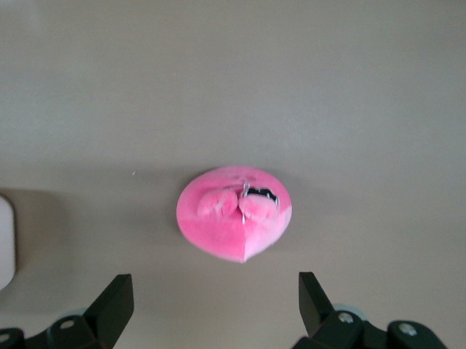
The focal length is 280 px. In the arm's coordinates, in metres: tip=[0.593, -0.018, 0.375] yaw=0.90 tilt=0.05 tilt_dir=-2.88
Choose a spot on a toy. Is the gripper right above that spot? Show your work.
Toy: at (234, 211)
Spot straight below the gripper: (231, 205)
Offset right in the picture ≈ 0.003 m
Offset up in the picture ≈ -0.009 m
Picture right, in the arm's axes = (cos(yaw), sin(yaw)) = (cos(0.90), sin(0.90)) = (0.622, 0.783)
Picture up, in the arm's axes = (-sin(yaw), cos(yaw)) = (-0.783, 0.622)
Move = offset right · picture right + offset up · picture up = 0.003 · (0.622, 0.783) + (-0.009) · (-0.783, 0.622) = (0.009, -0.003) m
New position = tip + move = (0.593, -0.018) + (0.009, -0.003) = (0.602, -0.021) m
Length of the move = √(0.009² + (-0.003)²) = 0.009 m
Lined up (within 0.02 m)? 0.009 < 0.02, so yes
